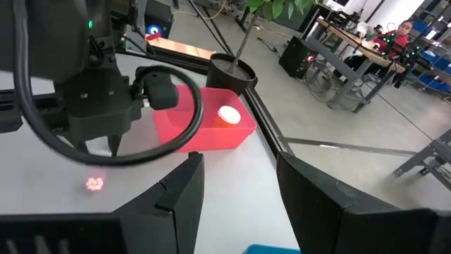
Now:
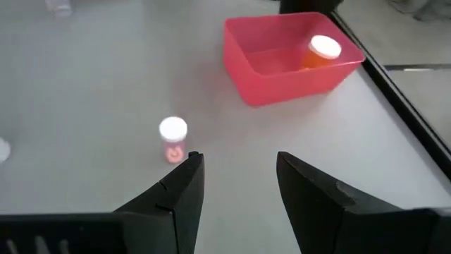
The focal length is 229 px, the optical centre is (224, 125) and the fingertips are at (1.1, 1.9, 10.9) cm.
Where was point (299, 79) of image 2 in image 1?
[205, 134]
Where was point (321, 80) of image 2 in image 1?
[224, 138]
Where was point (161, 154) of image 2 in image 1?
[82, 184]
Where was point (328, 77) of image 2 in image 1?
[229, 136]
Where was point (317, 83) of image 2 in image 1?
[222, 140]
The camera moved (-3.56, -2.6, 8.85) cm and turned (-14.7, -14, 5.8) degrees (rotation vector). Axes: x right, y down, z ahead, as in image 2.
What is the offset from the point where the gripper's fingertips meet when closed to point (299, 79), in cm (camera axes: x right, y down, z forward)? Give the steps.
Same point in image 1: (205, 134)
Lens distortion: small
Corrected for the turn = (205, 134) rotated by (14.7, 14, -5.8) degrees = (260, 73)
Disparity in x = 260 - 299 = -39 px
Pixels from centre = 260 - 224 = 36 px
Depth = (focal length × move right - pixels from centre × move ahead) / disparity = (229 × (-3.56) - 36 × 8.85) / (-39) = (-815.24 - 318.6) / (-39) = -1133.84 / (-39) = 29.1 cm
Right of the camera = (x - centre x) × depth / focal length = (299 - 224) × 29.1 / 229 = 9.5 cm
Down from the camera = (y - centre y) × depth / focal length = (79 - 125) × 29.1 / 229 = -5.8 cm
Offset = (right, down, depth) - fingertips = (9.5, -5.8, 29.1) - (1.1, 1.9, 10.9) = (8.4, -7.7, 18.2) cm
Would closing now pinch that exact spot? no
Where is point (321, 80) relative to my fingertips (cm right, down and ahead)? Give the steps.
Same point in image 1: (224, 138)
Lens distortion: small
Corrected for the turn = (224, 138) rotated by (14.7, 14, -5.8) degrees = (280, 75)
Disparity in x = 280 - 321 = -41 px
Pixels from centre = 280 - 224 = 56 px
Depth = (focal length × move right - pixels from centre × move ahead) / disparity = (229 × (-3.56) - 56 × 8.85) / (-41) = (-815.24 - 495.6) / (-41) = -1310.84 / (-41) = 32.0 cm
Right of the camera = (x - centre x) × depth / focal length = (321 - 224) × 32.0 / 229 = 13.6 cm
Down from the camera = (y - centre y) × depth / focal length = (80 - 125) × 32.0 / 229 = -6.3 cm
Offset = (right, down, depth) - fingertips = (13.6, -6.3, 32.0) - (1.1, 1.9, 10.9) = (12.5, -8.2, 21.1) cm
Would closing now pinch that exact spot? no
